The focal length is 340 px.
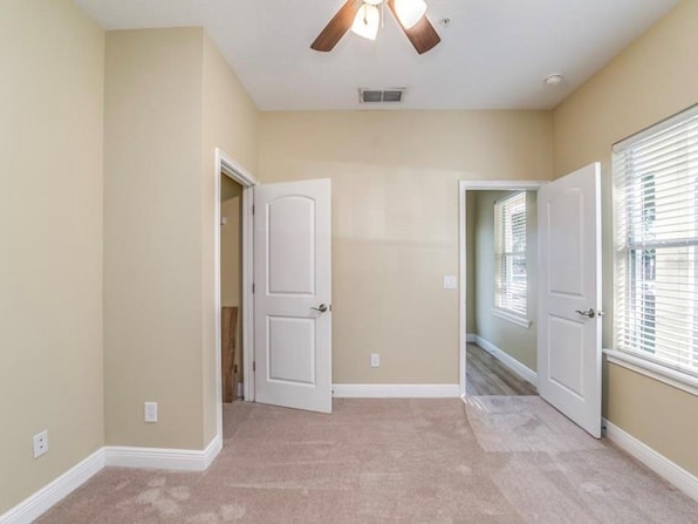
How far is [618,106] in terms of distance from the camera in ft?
8.16

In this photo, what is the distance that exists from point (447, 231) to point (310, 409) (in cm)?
206

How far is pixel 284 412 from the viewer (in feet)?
9.70

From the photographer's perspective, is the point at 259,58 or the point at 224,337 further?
the point at 224,337

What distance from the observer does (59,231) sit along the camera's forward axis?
182cm

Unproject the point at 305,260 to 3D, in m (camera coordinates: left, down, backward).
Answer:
(0.39, -0.01, -2.99)

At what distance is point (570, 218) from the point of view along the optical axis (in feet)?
9.21

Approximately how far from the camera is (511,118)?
11.0ft

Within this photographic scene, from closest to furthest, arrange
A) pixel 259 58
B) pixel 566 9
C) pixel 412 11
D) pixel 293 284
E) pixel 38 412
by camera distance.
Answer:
1. pixel 412 11
2. pixel 38 412
3. pixel 566 9
4. pixel 259 58
5. pixel 293 284

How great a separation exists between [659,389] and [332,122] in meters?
3.18

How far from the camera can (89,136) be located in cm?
203

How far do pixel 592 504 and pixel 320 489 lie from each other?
4.77ft

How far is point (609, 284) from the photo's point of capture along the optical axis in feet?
8.60

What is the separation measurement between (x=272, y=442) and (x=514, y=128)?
11.3 feet

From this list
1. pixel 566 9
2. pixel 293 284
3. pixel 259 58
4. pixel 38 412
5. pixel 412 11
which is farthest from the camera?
pixel 293 284

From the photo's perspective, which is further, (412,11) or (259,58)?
(259,58)

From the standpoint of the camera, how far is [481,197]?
5.30m

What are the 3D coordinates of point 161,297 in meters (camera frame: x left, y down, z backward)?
(1.18, 0.22, -2.13)

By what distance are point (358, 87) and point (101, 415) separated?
119 inches

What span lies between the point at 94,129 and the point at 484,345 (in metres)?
5.27

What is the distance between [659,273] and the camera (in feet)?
7.42

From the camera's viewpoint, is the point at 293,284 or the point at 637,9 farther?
the point at 293,284

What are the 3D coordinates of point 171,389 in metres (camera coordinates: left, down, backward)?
(1.12, 0.80, -2.14)
